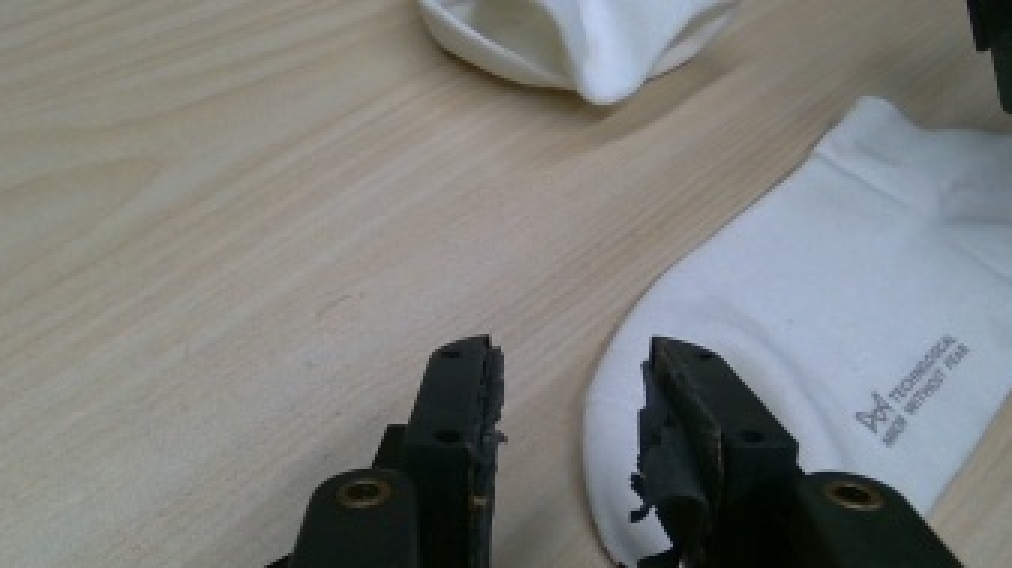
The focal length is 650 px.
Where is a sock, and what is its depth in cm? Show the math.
Position in the image: (872, 317)
Endpoints: (708, 238), (950, 476)
Size in the image = sqrt((950 - 708)^2 + (476 - 238)^2) = 339 px
True size: about 8.2 cm
Depth = focal length * true size / size in the image = 650 * 8.2 / 339 = 15.7 cm
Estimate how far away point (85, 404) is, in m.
0.129
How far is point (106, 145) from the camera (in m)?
0.159
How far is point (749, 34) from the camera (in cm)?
22.6
